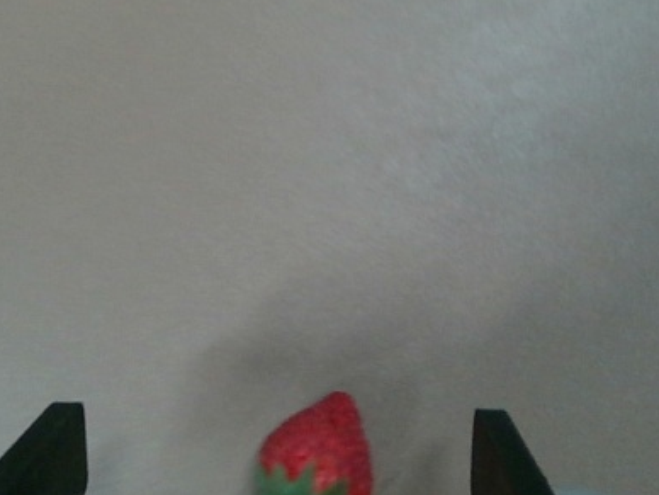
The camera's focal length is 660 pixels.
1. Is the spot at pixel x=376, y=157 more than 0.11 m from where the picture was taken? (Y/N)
Y
